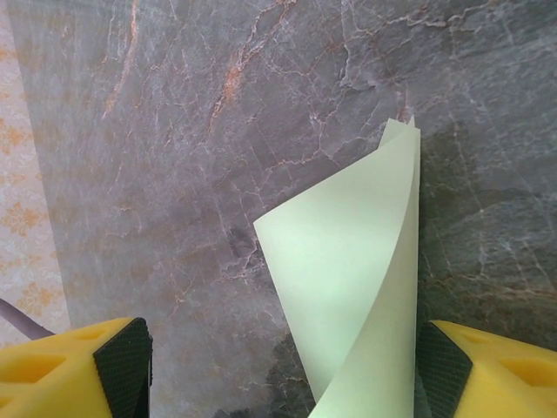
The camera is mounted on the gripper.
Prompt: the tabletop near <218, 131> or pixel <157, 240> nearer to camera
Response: the tabletop near <218, 131>

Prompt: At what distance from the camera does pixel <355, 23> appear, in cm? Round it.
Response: approx. 10 cm

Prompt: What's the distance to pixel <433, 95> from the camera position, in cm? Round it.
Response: approx. 9 cm

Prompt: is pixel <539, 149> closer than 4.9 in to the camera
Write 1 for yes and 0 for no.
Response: 1

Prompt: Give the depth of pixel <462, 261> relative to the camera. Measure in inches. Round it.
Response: approx. 4 in

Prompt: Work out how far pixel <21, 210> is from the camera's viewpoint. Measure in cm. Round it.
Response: approx. 57 cm

